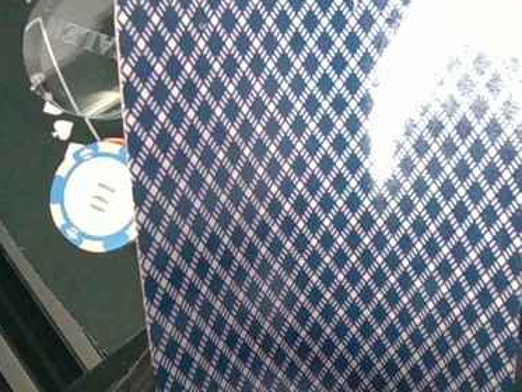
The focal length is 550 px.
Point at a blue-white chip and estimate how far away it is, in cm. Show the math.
Location: (93, 194)
Edge pixels: (86, 144), (96, 253)
Apparent span = √((96 - 86)² + (253 - 144)²) = 109 px
Physical span ≈ 4.0 cm
Distance = focal length × physical span / apparent span = 550 × 4.0 / 109 = 20.2 cm
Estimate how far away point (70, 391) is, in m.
0.066
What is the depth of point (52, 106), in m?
0.221
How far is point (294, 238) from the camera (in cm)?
7.6
